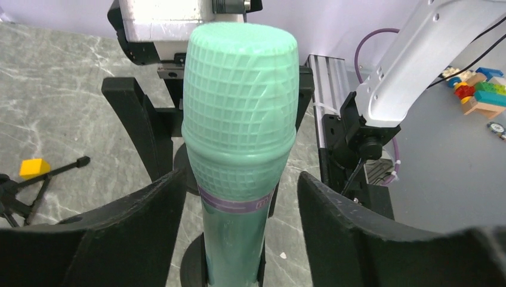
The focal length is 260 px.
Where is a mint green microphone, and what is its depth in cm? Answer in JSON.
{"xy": [241, 65], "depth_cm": 7.4}
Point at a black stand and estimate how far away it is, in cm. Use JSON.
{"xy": [16, 208], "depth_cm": 32.5}
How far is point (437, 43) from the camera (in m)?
0.26
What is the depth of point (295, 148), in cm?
49.5
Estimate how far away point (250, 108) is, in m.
0.08
